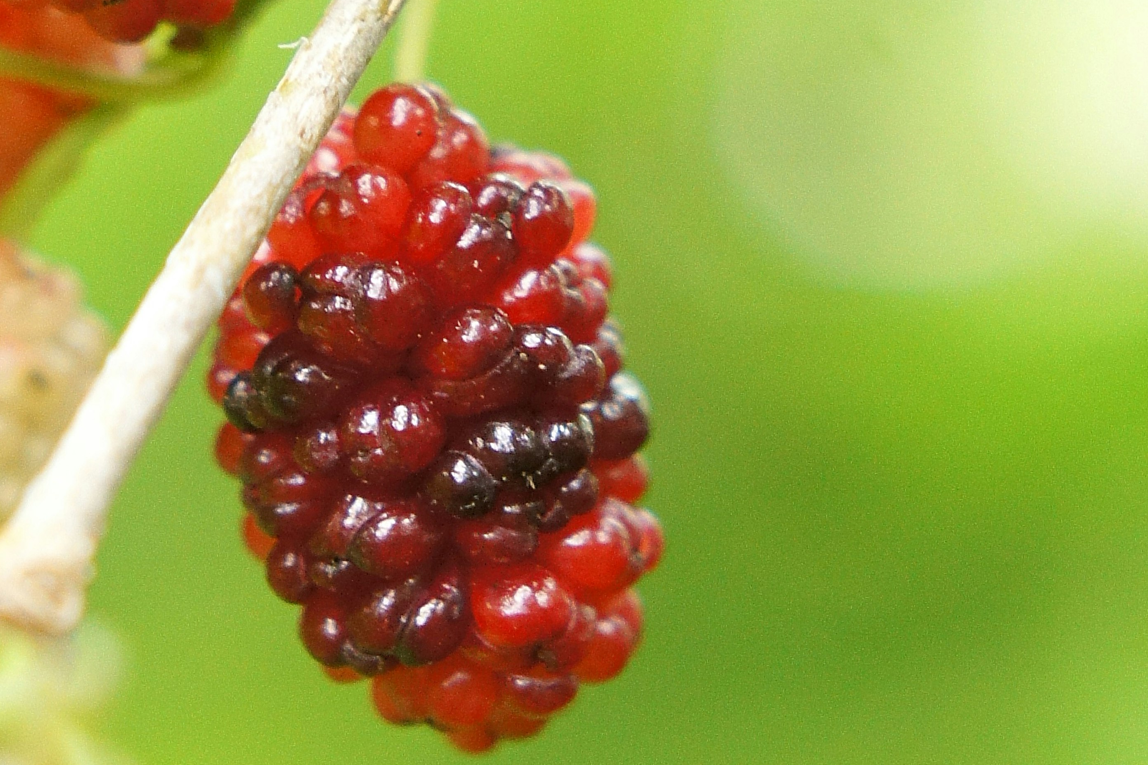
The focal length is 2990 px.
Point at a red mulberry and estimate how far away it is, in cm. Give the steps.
Position in the image: (441, 423)
Edges: (384, 90), (491, 744)
Apparent size = √((491 − 384)² + (744 − 90)²) = 663 px
Real size ≈ 2.4 cm
Distance from the camera = focal length × real size / apparent size = 2990 × 2.4 / 663 = 10.8 cm
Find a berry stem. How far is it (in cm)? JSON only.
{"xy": [229, 237], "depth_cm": 9.3}
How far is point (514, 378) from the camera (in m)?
0.109
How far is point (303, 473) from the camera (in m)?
0.109
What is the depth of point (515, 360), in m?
0.109
